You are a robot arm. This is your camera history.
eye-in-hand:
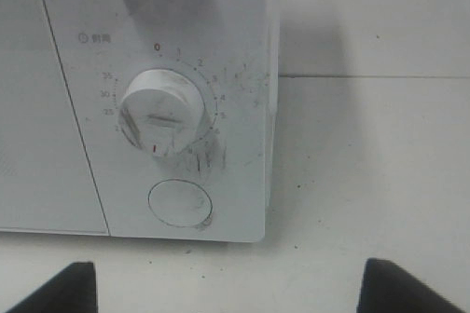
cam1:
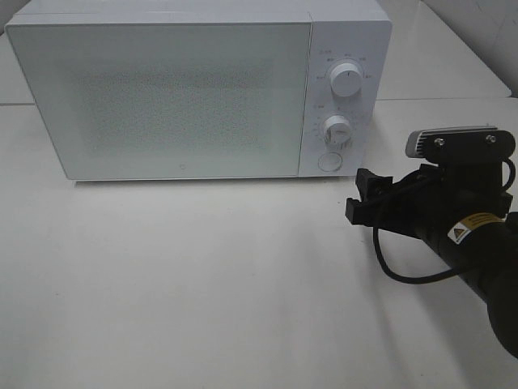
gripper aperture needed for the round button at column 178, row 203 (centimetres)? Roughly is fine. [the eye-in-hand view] 4
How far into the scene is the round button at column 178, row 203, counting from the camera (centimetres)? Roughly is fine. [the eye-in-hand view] 26
